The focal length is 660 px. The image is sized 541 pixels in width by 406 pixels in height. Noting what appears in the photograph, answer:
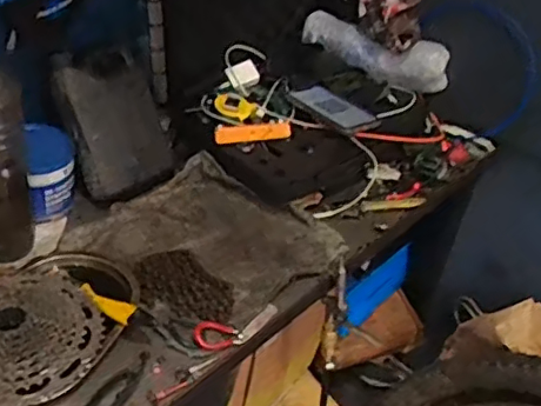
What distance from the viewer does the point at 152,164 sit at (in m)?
0.931

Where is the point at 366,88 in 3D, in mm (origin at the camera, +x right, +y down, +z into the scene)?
(155, -185, 1076)

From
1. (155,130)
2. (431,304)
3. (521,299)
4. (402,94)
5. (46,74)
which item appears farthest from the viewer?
(431,304)

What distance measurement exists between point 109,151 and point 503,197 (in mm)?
645

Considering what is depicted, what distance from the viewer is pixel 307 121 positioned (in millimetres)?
1013

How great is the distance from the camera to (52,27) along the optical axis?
81.5 cm

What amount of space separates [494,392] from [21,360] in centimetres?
82.1

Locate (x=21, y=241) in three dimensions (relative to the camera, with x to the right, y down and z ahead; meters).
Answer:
(-0.303, 0.047, 0.804)

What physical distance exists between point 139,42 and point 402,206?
0.448 metres

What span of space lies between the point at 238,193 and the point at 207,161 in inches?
2.55

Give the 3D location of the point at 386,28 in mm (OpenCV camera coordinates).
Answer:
(184, -277, 1059)

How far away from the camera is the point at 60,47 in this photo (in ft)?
2.724

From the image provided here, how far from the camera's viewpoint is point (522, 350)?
1.130 meters

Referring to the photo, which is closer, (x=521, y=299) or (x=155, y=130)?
(x=155, y=130)

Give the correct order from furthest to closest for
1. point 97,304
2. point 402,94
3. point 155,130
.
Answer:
point 402,94
point 155,130
point 97,304

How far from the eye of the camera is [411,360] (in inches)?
56.55

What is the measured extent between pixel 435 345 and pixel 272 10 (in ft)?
2.430

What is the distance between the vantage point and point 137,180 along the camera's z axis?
35.87 inches

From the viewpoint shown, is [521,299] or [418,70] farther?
[521,299]

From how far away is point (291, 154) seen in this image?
945 millimetres

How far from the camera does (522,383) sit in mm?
1074

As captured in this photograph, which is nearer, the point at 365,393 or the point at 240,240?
the point at 240,240

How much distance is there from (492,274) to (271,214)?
1.627 ft
